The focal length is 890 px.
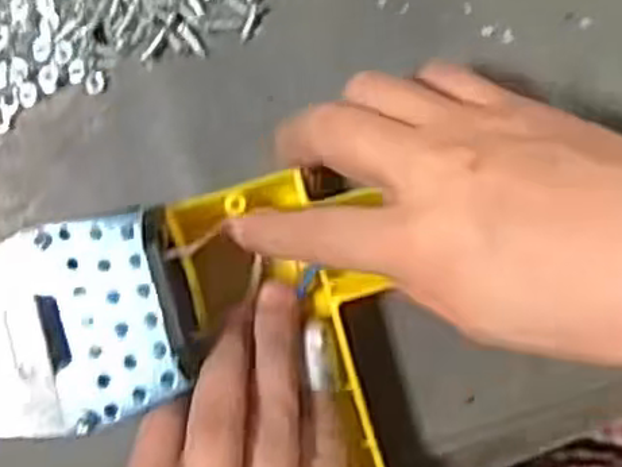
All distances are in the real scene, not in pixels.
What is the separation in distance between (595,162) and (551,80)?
77mm

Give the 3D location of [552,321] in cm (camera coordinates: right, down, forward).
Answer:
(6.3, 2.3, 24.0)

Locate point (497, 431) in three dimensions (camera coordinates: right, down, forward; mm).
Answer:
(66, 70, 323)

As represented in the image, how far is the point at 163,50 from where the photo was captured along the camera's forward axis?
1.050 ft

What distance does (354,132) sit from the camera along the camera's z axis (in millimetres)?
264

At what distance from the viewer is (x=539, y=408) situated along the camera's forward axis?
0.321 m

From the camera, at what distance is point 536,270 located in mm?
237

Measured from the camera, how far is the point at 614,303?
0.236 meters

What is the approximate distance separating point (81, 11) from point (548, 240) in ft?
0.613

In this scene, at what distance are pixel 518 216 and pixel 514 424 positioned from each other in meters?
0.114

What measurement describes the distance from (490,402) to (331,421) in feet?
0.204

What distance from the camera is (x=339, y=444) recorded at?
29.5 cm

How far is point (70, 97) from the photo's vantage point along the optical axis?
326 millimetres

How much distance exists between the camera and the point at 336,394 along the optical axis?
301mm

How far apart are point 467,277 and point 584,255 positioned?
0.100 feet

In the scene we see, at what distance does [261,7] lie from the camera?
31.7 centimetres

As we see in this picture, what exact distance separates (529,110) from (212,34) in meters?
0.120

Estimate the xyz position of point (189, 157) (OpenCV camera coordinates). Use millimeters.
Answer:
(-45, -28, 322)
